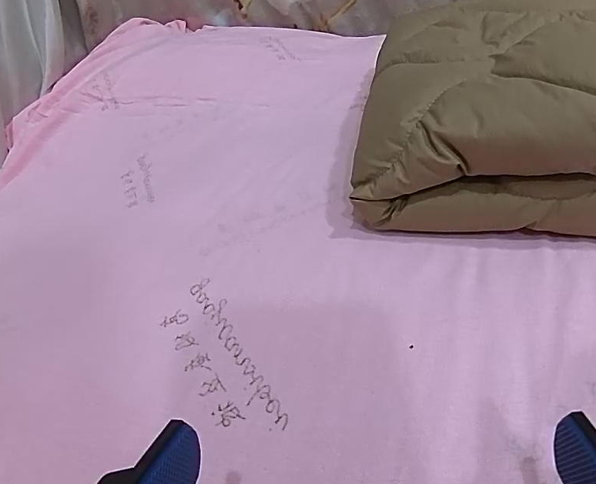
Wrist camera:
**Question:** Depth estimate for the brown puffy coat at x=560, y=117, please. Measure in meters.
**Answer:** 0.183m.

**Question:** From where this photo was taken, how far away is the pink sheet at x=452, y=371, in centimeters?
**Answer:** 16.5cm.

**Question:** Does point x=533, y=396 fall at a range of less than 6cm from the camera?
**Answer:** No.

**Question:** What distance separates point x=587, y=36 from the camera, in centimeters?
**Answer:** 20.5cm.

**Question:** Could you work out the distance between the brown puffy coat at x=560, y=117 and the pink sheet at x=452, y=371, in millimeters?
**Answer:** 122mm.

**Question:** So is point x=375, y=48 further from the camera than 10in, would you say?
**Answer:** Yes.

